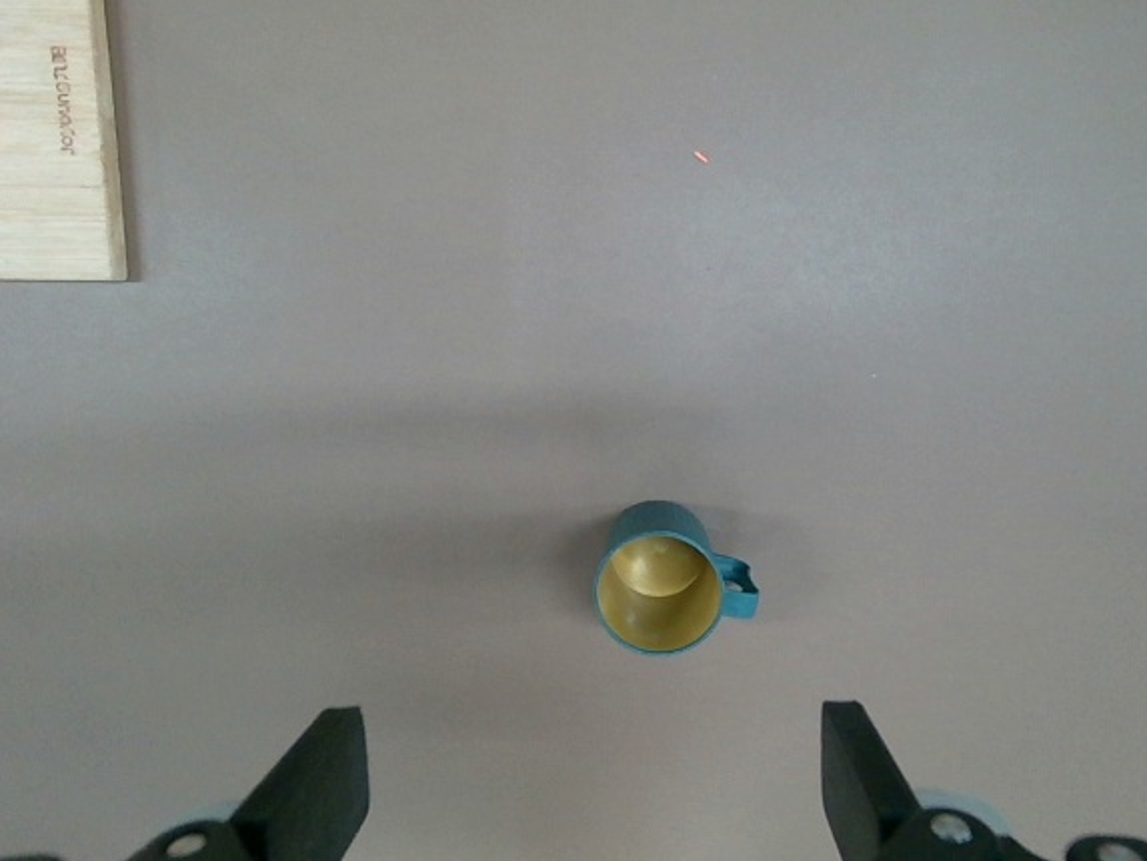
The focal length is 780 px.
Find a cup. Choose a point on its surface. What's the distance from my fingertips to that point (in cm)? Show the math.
Where the fingertips would meet: at (594, 717), depth ≈ 16.4 cm
Cup: at (665, 591), depth ≈ 57.3 cm
Ahead = object depth - fingertip depth = 57.3 - 16.4 = 40.9 cm
Right of the fingertips ≈ 2.6 cm
Down from the fingertips ≈ 5.5 cm
Total distance = √(ahead² + right² + down²) = √(40.9² + 2.6² + 5.5²) = 41.3 cm
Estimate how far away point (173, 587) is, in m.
0.590
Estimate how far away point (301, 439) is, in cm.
56.9
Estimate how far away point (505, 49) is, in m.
0.522
